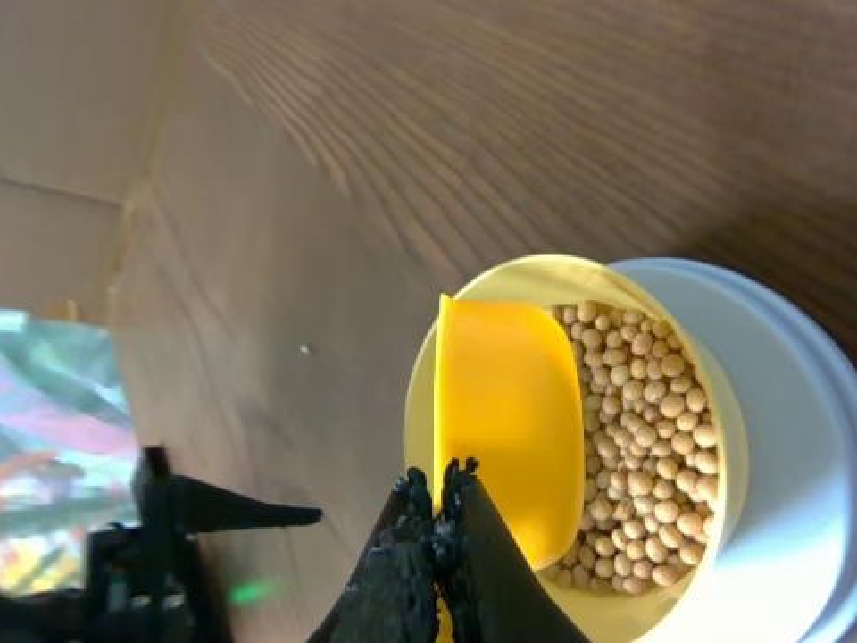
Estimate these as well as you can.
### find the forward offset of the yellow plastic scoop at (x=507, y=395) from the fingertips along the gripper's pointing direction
0.026 m.

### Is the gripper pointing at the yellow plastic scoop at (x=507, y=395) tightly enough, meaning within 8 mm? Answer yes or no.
No.

